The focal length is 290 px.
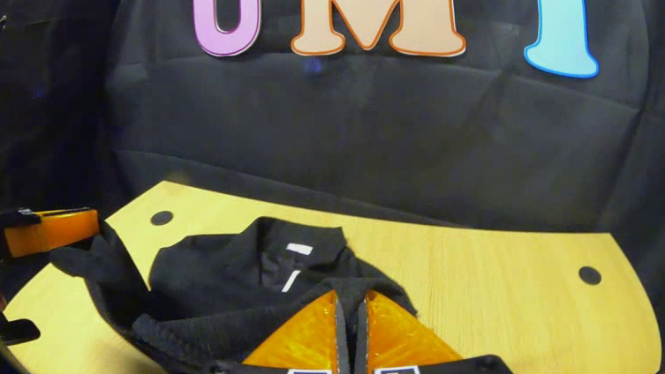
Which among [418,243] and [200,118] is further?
[200,118]

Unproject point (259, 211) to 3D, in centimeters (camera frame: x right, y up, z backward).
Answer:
(-14.4, -5.3, -56.0)

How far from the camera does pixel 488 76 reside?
457mm

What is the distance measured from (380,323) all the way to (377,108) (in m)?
0.53

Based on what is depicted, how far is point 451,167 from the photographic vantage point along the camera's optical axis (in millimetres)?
558

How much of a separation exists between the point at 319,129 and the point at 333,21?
0.27 metres

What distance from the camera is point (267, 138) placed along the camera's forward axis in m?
0.69

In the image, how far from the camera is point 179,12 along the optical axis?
1.865 ft

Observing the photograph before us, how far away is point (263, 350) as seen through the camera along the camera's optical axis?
85mm

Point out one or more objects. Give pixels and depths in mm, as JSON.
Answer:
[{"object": "garment", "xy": [226, 284], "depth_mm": 368}]

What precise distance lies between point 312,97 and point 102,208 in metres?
0.97

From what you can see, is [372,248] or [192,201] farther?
[192,201]

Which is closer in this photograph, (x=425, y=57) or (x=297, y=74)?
(x=425, y=57)

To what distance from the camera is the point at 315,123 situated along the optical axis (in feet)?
2.08

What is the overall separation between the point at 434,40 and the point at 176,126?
709 millimetres

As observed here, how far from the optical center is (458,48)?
1.492 ft

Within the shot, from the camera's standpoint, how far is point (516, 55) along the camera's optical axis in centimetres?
41.4

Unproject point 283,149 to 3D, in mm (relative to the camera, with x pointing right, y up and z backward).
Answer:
(-117, 103, -690)
